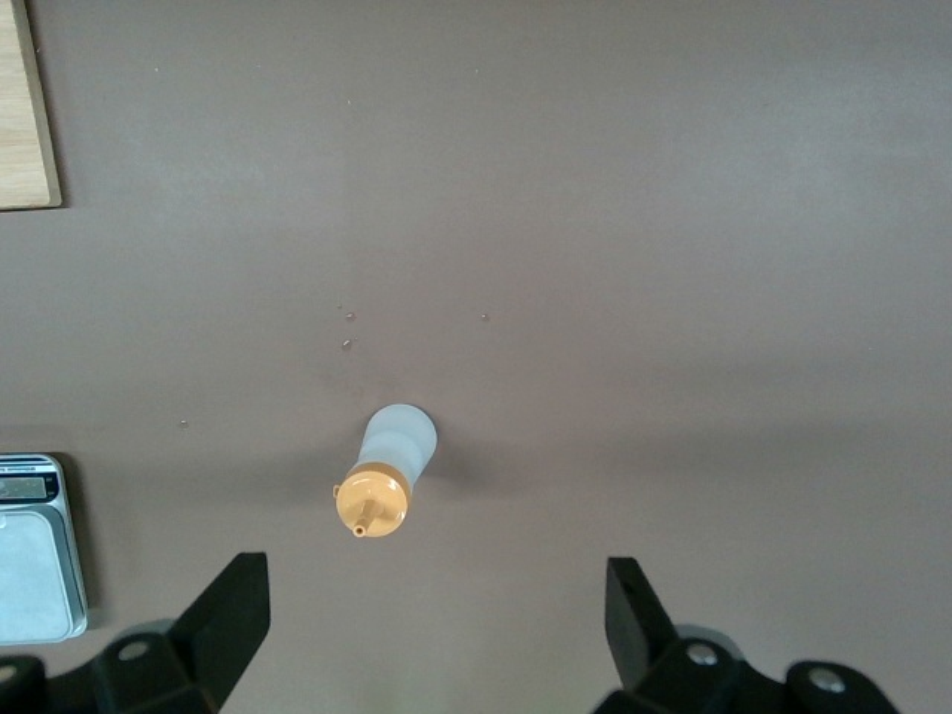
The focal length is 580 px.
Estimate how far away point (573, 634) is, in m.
0.624
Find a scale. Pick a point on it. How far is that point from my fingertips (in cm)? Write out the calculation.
Where the fingertips would meet: at (441, 568), depth ≈ 16.4 cm
Scale: at (40, 579), depth ≈ 57.6 cm
Forward = object depth − fingertip depth = 57.6 − 16.4 = 41.2 cm
Right of the fingertips ≈ -43.2 cm
Down from the fingertips ≈ 16.2 cm
Total distance = √(forward² + right² + down²) = √(41.2² + (-43.2)² + 16.2²) = 61.9 cm
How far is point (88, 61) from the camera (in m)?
0.517
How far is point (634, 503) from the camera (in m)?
0.594
